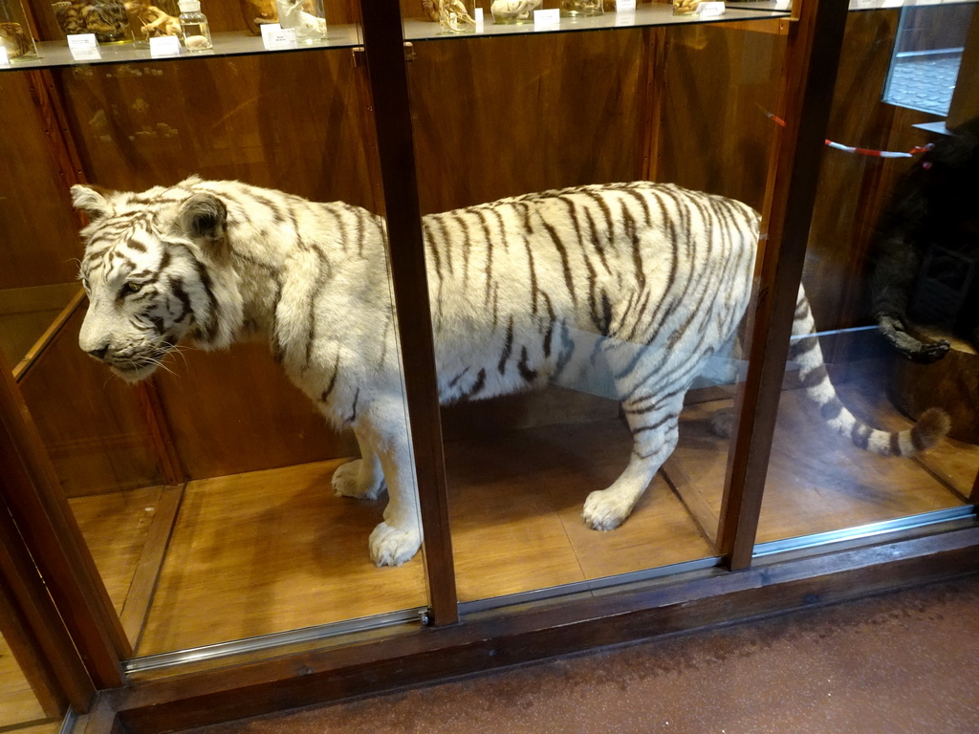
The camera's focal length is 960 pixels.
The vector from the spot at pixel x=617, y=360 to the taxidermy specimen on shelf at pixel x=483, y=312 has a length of 1.3 feet.
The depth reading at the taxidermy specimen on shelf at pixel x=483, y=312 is 7.3 feet.
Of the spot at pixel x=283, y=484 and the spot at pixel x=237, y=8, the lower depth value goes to the spot at pixel x=237, y=8.
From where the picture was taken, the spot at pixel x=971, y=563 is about 8.2 feet away.
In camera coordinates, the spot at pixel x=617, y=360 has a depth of 7.8 feet.
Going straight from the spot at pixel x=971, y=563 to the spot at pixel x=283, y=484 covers 6.1 feet.
